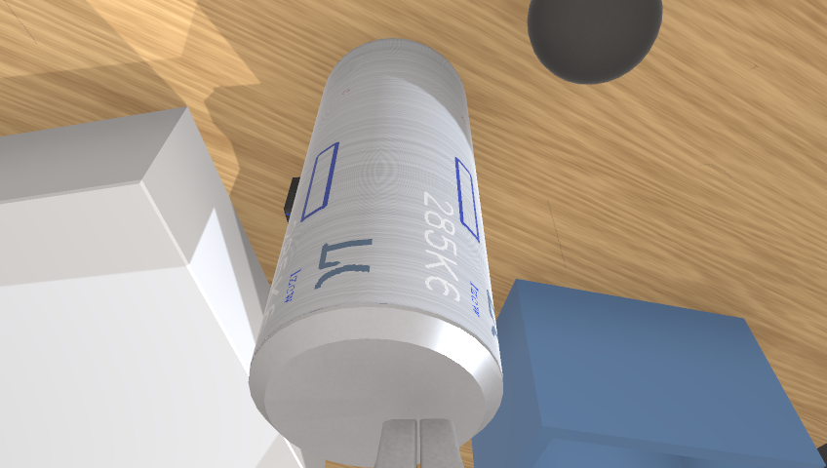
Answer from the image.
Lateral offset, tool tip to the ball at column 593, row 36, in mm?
50 millimetres to the right.
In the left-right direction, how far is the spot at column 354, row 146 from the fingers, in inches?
0.6 inches to the left.
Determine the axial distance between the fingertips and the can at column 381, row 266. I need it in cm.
About 2.0 centimetres.
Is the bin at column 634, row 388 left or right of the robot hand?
Right.
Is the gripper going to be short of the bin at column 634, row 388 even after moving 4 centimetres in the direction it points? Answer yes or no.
Yes.
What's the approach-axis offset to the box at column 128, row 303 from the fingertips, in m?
About 0.093 metres.
